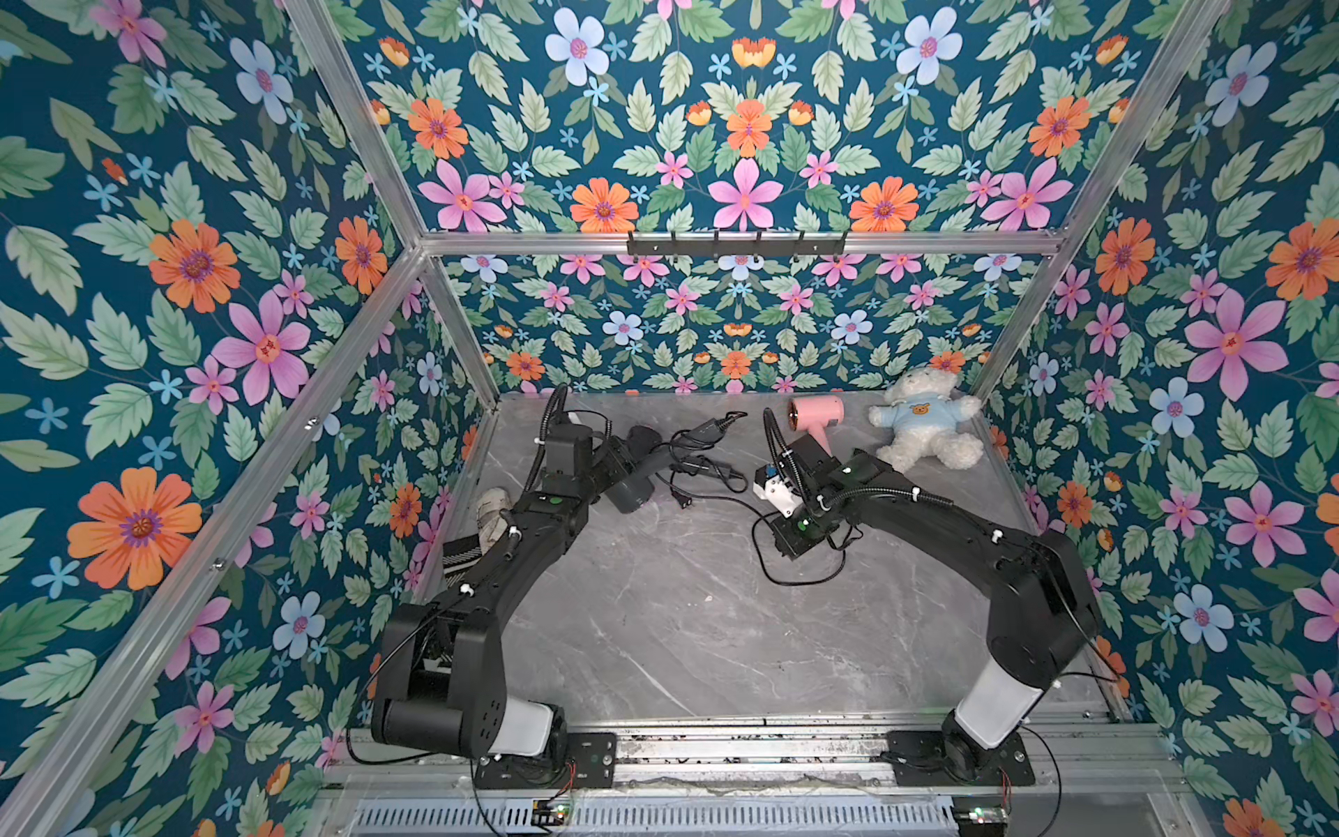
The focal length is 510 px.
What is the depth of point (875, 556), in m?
0.973
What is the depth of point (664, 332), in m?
1.124
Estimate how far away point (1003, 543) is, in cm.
49.8
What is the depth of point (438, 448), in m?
1.064
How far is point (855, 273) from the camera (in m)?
1.024
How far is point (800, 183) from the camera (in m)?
0.879
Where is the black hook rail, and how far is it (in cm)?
(674, 247), 93.4 cm
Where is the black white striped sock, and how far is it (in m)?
(457, 552), 0.962 m
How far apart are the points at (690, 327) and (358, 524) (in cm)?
71.4
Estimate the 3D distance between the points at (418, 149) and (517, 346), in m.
0.410
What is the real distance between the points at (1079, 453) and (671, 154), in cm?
90.2
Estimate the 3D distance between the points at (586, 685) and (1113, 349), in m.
1.038
